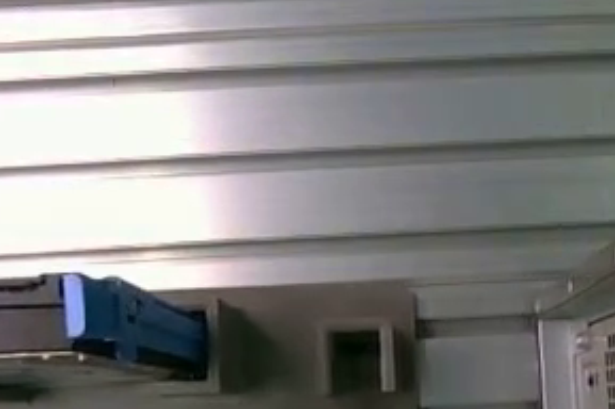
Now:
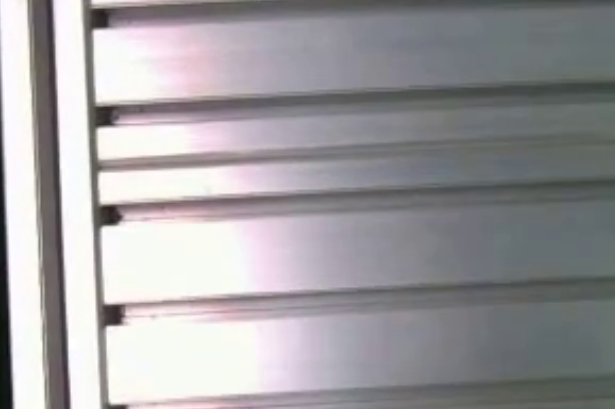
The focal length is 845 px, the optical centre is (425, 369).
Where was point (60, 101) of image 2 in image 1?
out of view
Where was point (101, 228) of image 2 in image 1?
out of view
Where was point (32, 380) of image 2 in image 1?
out of view
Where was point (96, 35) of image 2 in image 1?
out of view
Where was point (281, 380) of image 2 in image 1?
out of view
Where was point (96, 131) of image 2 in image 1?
out of view
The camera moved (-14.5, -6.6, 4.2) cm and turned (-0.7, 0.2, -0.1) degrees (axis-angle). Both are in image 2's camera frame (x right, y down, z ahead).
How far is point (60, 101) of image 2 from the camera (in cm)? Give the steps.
Match in image 1: out of view, so can't triangulate
Estimated depth ≈ 33.3 cm
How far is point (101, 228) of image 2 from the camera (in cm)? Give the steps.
Match in image 1: out of view, so can't triangulate
Estimated depth ≈ 33.4 cm
